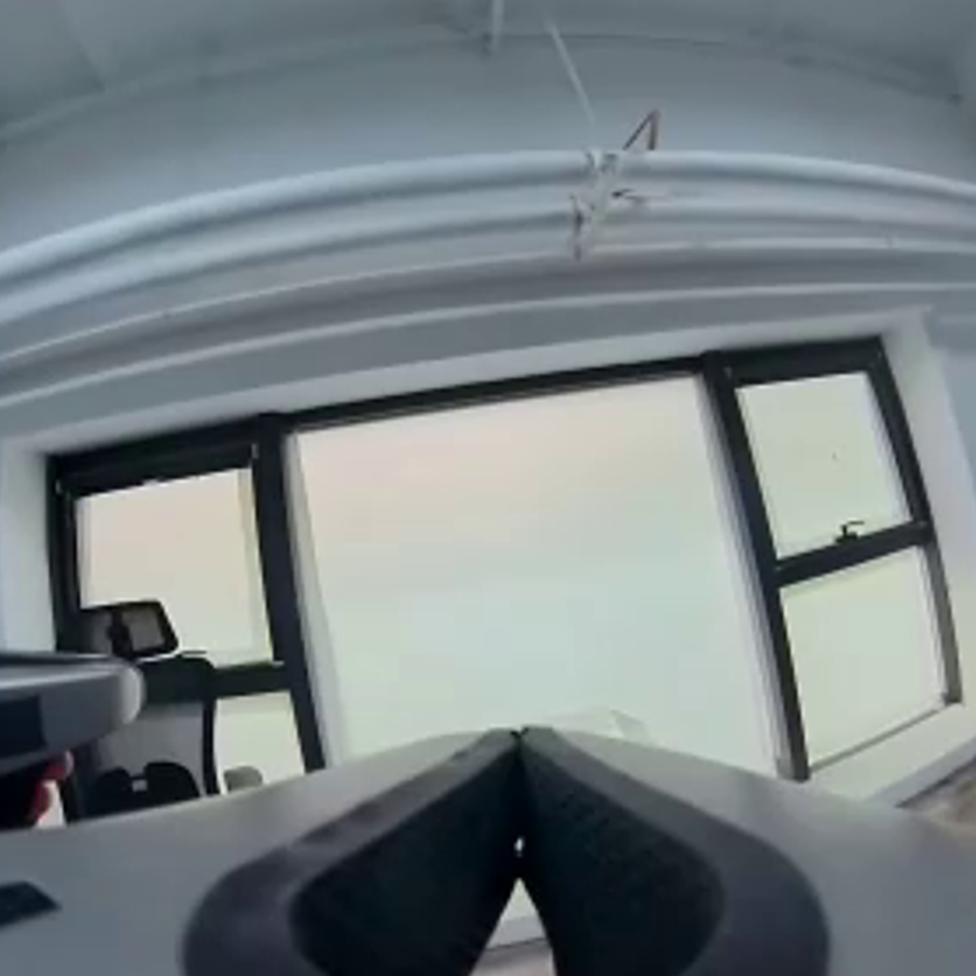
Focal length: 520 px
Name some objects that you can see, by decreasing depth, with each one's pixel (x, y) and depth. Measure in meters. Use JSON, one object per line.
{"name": "black framed window", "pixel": [848, 571], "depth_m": 1.971}
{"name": "black framed window", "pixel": [194, 522], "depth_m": 1.738}
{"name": "black office chair", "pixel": [162, 757], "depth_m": 1.188}

